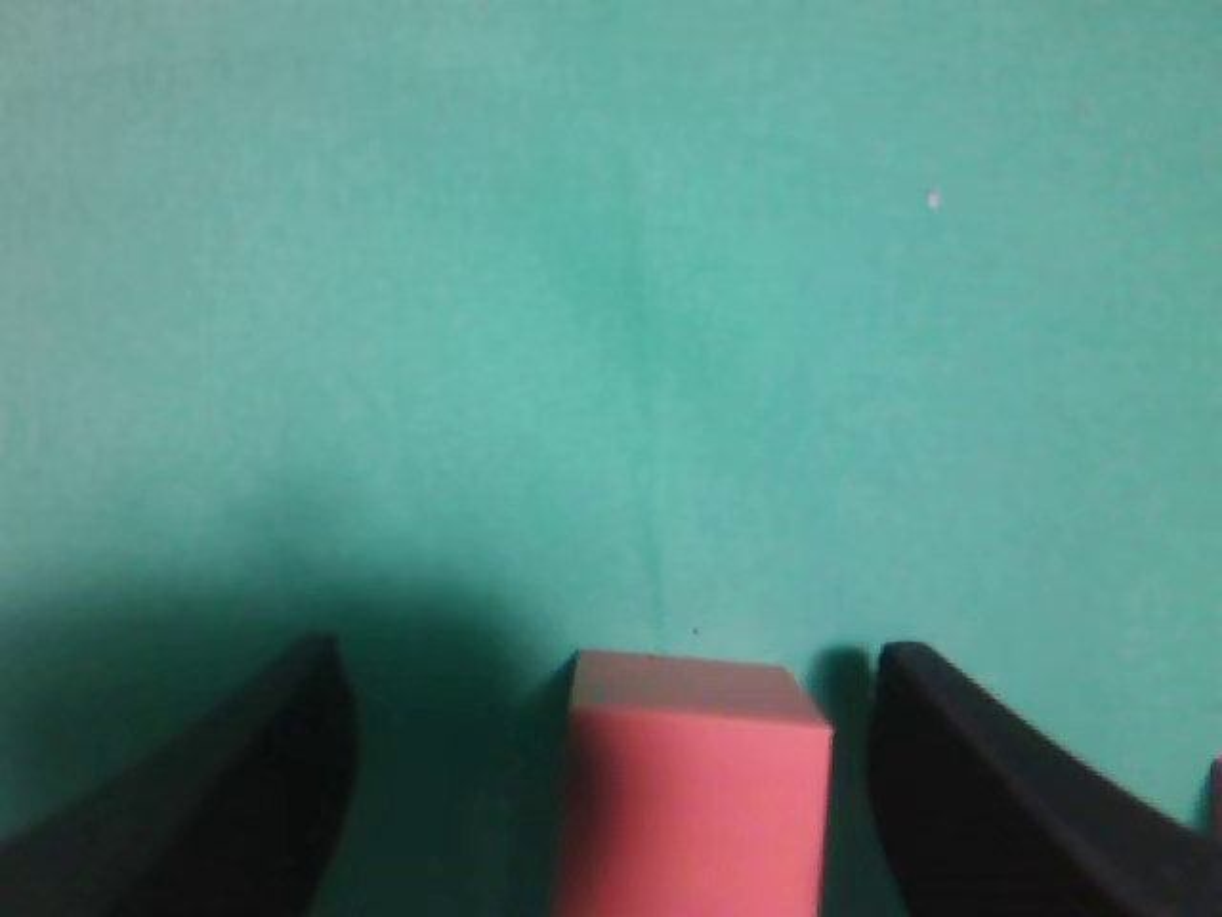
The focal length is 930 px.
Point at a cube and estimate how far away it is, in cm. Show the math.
Location: (697, 755)
Endpoints: (567, 783), (828, 803)
Size in the image = sqrt((828 - 567)^2 + (803 - 783)^2) = 262 px
True size ≈ 2.9 cm
Distance = focal length * true size / size in the image = 930 * 2.9 / 262 = 10.3 cm
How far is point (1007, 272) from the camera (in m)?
0.141
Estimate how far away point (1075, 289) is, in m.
0.141
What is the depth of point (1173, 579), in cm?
13.6
